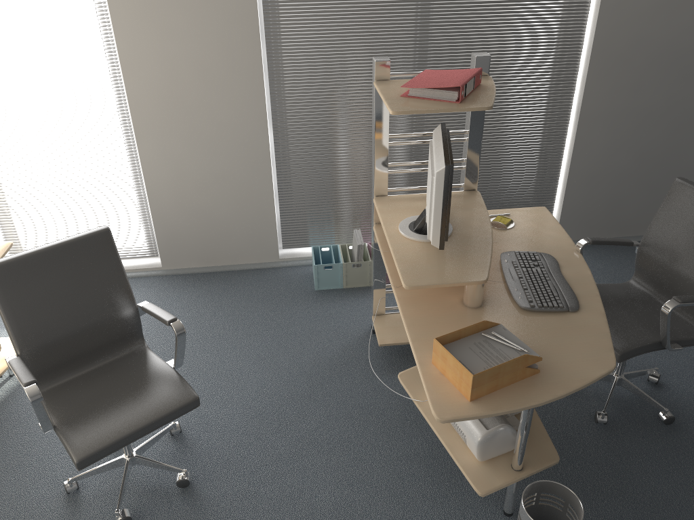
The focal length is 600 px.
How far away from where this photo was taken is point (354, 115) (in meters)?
3.79

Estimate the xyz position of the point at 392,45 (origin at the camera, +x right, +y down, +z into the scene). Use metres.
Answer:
(0.27, -1.29, 3.59)

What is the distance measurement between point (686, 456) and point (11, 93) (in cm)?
404

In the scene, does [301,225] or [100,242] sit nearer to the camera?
[100,242]

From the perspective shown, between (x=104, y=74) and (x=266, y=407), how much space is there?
87.0 inches

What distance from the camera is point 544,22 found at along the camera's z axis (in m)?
3.62

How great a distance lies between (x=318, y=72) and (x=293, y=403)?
1952 millimetres

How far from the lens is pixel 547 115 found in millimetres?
3931

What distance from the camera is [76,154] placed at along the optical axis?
3.71 meters

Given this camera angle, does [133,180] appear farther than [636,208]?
No

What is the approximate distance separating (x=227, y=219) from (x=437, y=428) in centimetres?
212

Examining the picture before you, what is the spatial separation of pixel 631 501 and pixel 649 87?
2.60 metres

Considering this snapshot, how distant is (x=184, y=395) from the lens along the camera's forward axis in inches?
92.3

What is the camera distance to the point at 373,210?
3131 mm

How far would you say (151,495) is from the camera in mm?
2593

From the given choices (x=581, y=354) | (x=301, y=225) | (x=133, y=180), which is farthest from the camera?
(x=301, y=225)

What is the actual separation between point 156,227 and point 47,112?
0.94 metres

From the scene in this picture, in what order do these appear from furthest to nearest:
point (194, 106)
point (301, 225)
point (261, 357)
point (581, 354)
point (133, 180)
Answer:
point (301, 225), point (133, 180), point (194, 106), point (261, 357), point (581, 354)

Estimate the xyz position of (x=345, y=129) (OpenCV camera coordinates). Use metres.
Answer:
(-0.01, -0.83, 3.83)

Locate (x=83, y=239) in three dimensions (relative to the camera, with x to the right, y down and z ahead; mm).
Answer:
(-1062, -83, 2419)

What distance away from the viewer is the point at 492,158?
405 centimetres

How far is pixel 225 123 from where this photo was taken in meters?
3.65

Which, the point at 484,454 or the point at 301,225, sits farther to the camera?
the point at 301,225
